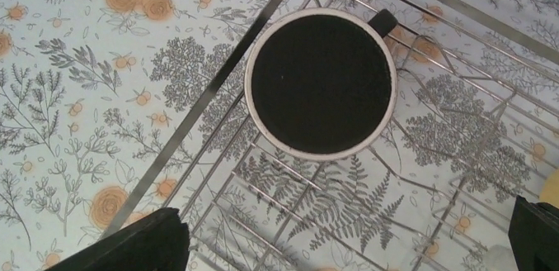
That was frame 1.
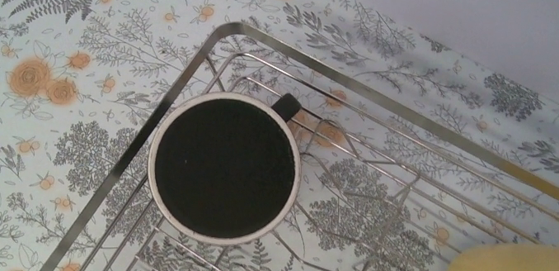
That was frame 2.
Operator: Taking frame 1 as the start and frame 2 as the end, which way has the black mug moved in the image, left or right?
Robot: Left
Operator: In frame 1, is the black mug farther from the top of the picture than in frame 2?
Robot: No
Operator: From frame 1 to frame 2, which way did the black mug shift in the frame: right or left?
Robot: Left
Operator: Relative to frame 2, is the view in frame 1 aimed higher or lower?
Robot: Lower
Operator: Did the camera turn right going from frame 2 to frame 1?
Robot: No
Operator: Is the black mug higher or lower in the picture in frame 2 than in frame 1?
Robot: Lower
